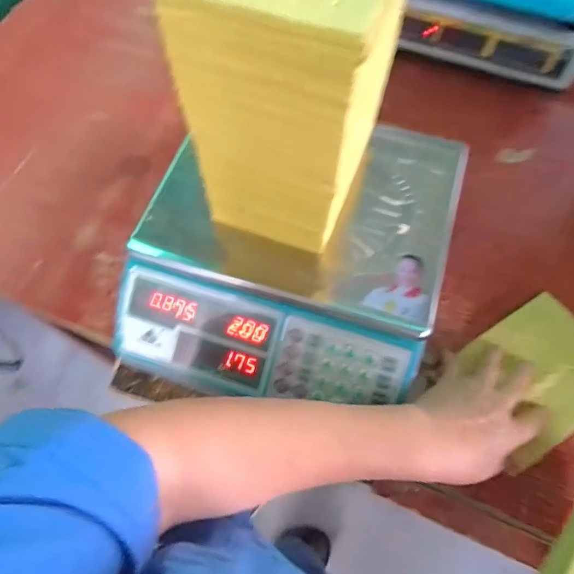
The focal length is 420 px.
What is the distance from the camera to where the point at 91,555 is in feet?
0.60

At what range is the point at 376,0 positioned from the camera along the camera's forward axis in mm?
222

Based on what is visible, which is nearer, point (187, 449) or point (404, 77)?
point (187, 449)

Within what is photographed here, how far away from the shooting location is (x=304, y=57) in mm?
235

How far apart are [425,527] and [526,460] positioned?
0.88m

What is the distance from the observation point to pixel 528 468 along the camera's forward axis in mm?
403

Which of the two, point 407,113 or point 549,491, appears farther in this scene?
point 407,113

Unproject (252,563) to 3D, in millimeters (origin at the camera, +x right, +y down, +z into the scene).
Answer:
(-20, 159, 242)

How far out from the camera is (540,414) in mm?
402

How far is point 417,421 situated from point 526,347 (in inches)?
7.83

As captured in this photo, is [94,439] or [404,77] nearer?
[94,439]

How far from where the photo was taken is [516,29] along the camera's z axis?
0.57m

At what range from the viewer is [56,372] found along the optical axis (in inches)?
53.54

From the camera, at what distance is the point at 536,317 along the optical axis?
1.514 feet

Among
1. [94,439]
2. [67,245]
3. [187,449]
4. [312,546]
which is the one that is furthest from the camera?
[312,546]

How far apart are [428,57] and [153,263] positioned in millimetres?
521

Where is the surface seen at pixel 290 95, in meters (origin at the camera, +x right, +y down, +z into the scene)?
(0.002, -0.120, 0.263)

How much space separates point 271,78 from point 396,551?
1237 mm

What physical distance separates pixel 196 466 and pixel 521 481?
322 millimetres

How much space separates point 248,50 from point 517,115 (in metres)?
0.51

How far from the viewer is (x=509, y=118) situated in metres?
0.60

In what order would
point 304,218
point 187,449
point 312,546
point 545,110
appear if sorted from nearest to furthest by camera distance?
point 187,449
point 304,218
point 545,110
point 312,546

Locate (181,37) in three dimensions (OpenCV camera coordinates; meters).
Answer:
(-0.063, -0.148, 0.250)
